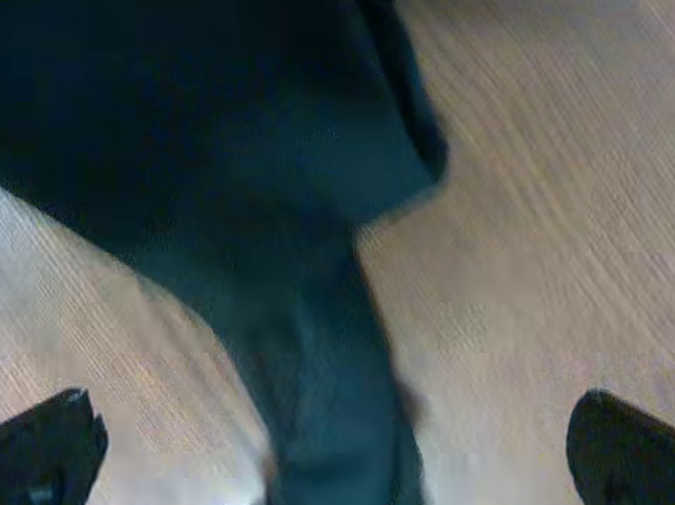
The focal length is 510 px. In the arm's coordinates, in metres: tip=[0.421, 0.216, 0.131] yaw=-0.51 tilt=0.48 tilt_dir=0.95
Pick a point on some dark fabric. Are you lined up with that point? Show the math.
Dark fabric: pixel (178, 91)
Spot straight below the gripper: (316, 324)
Offset right in the image ≈ -0.061 m
Offset up in the image ≈ 0.101 m
Image right, in the arm's axes = (cos(yaw), sin(yaw)) = (cos(-0.51), sin(-0.51)) = (0.873, -0.488)
Image up, in the arm's axes = (-sin(yaw), cos(yaw)) = (0.488, 0.873)
Move = offset right × image right + offset up × image up = -0.061 × (0.873, -0.488) + 0.101 × (0.488, 0.873) = (-0.004, 0.118) m
Goal = tip + move = (0.421, 0.216) + (-0.004, 0.118) = (0.417, 0.334) m
Distance to move = √((-0.004)² + 0.118²) = 0.118 m
Lined up (within 0.02 m)? 0.118 ≥ 0.02, so no
